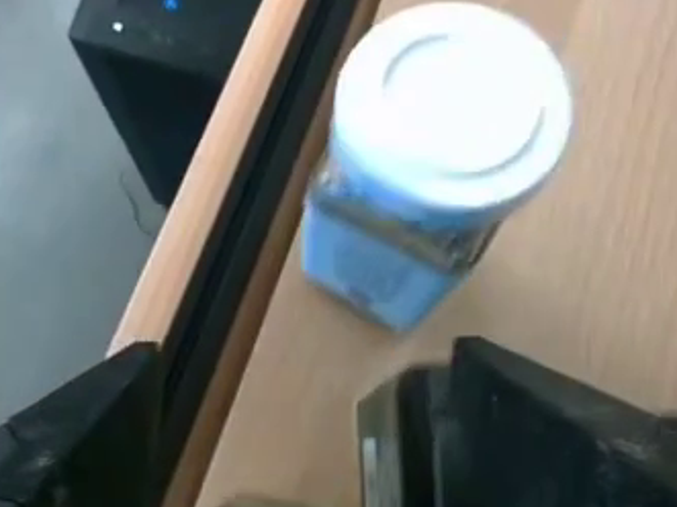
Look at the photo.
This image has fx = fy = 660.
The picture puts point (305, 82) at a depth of 254 mm.
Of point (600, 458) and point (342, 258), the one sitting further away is point (342, 258).
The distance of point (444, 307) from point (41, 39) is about 1252 mm.
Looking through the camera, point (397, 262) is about 158 mm away.
